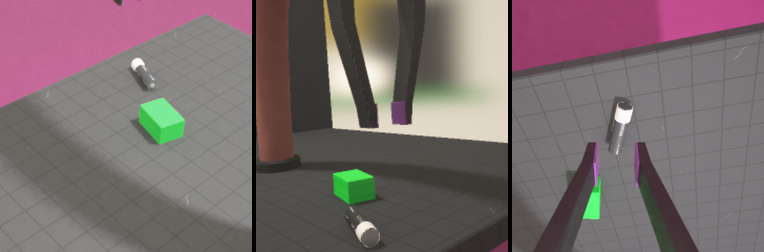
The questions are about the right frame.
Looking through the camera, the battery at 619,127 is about 26.6 cm away.
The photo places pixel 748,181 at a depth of 36.3 cm.
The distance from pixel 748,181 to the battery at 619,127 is 22.1 cm.
